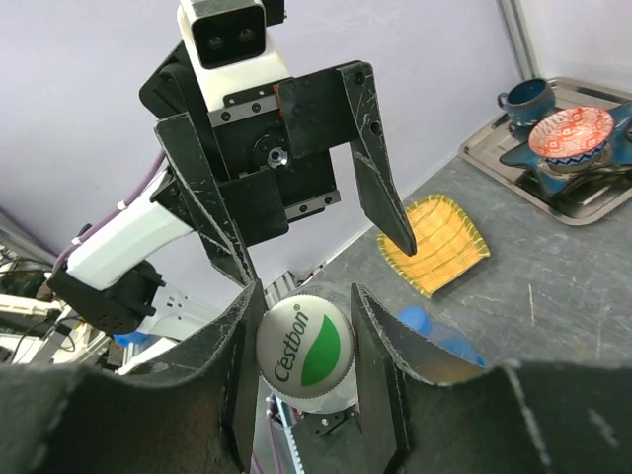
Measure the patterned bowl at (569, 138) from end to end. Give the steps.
Physical size ~ 12.1 cm
Edges: (547, 162), (600, 109)
Size in pixels = sqrt((600 - 547)**2 + (162 - 109)**2) = 75 px
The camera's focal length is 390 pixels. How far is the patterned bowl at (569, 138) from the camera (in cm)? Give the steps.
Depth = focal length * physical size / size in pixels = 390 * 12.1 / 75 = 62.9 cm
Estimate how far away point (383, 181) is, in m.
0.231
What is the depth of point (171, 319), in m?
0.530
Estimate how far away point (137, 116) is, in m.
0.678
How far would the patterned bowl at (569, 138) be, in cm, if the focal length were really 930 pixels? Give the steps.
Depth = focal length * physical size / size in pixels = 930 * 12.1 / 75 = 150.0 cm
